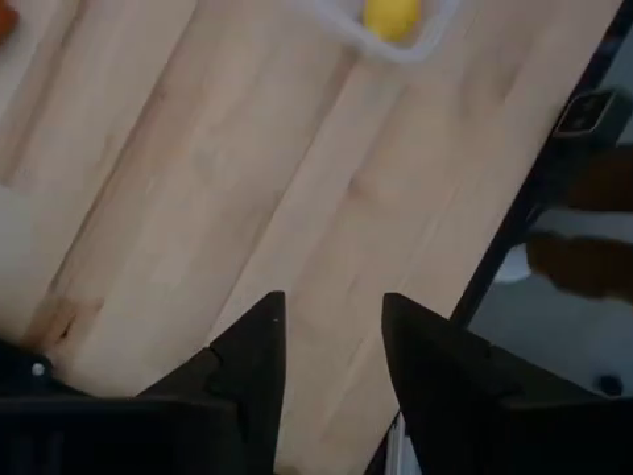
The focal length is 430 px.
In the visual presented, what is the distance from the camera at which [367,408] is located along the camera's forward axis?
0.434 meters

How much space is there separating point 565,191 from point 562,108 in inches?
3.34

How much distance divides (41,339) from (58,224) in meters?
0.103

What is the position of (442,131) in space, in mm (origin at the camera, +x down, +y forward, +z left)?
(-103, 421, -122)

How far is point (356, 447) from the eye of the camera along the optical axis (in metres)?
0.436

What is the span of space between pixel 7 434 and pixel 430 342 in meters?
0.064

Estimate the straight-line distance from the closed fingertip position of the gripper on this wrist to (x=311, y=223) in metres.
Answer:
0.295

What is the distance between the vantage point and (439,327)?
0.083 meters

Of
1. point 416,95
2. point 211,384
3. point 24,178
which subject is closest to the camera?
point 211,384

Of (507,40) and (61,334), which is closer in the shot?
(61,334)

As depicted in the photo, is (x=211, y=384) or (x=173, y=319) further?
(x=173, y=319)

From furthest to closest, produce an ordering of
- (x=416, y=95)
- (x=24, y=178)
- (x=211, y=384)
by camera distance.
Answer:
(x=416, y=95), (x=24, y=178), (x=211, y=384)

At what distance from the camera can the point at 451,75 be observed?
16.40 inches

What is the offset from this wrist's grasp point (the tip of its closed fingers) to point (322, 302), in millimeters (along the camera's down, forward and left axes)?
(43, 303, 0)

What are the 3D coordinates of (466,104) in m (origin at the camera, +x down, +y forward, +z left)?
(-0.129, 0.423, -0.145)

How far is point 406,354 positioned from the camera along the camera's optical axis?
0.293 feet

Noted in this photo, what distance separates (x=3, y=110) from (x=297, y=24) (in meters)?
0.258

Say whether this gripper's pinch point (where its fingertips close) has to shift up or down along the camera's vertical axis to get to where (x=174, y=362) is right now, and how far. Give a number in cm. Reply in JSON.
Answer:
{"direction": "down", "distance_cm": 9.6}

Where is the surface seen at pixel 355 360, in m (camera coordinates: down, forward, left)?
(0.123, 0.426, -0.038)

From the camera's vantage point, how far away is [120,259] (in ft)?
1.209

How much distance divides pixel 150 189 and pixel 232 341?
325mm

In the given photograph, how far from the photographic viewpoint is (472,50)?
1.373 feet

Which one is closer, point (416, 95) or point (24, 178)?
point (24, 178)

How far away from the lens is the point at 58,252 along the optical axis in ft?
1.170

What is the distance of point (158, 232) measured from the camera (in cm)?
37.3

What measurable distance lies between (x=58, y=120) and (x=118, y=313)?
0.172m

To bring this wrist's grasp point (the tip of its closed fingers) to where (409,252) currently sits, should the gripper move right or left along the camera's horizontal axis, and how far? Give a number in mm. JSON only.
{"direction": "right", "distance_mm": 86}
